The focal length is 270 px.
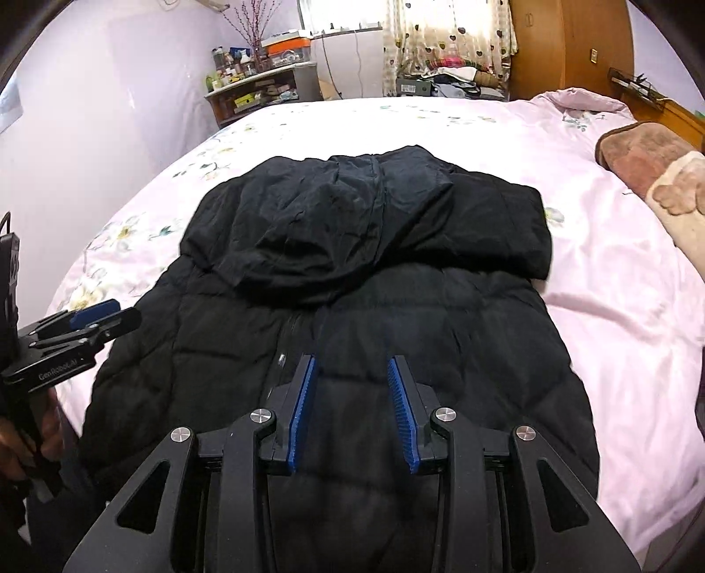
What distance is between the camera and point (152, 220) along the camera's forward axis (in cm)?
45.4

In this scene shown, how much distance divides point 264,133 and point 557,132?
3.216ft

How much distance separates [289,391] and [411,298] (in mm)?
165

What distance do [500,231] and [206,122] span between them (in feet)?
6.626

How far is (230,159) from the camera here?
61.1 cm

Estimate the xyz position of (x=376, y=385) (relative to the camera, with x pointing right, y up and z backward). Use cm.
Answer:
(1.8, -6.4, -18.5)

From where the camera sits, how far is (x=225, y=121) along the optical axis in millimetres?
1536

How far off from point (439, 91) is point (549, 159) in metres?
1.210

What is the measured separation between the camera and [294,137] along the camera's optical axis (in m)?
0.669

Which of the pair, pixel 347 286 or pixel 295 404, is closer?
pixel 295 404

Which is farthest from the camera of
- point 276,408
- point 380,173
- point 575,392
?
point 380,173

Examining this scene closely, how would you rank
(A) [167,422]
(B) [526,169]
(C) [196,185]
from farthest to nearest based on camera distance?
(C) [196,185] > (B) [526,169] > (A) [167,422]

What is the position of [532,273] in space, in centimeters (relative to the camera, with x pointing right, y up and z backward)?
(19.5, 2.3, -24.4)

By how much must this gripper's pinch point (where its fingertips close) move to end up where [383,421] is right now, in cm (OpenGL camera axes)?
(2.1, -4.9, -3.9)

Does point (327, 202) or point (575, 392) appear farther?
point (327, 202)

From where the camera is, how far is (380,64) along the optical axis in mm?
1422

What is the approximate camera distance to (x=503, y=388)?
16.5 centimetres

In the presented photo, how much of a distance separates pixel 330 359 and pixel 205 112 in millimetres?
2046

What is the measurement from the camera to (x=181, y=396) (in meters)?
0.200

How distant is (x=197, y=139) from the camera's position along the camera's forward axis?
138.2 centimetres

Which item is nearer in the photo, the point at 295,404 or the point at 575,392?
the point at 295,404

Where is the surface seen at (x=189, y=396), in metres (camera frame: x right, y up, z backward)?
(-0.143, -0.090, -0.197)

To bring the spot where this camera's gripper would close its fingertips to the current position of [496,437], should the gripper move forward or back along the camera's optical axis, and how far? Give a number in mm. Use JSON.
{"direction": "back", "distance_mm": 62}

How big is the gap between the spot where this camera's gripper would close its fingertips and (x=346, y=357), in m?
0.073

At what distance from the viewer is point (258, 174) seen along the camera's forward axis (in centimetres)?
32.3

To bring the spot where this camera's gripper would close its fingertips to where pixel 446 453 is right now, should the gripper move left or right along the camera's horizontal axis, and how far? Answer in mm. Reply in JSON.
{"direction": "right", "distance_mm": 26}

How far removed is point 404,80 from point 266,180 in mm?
1679
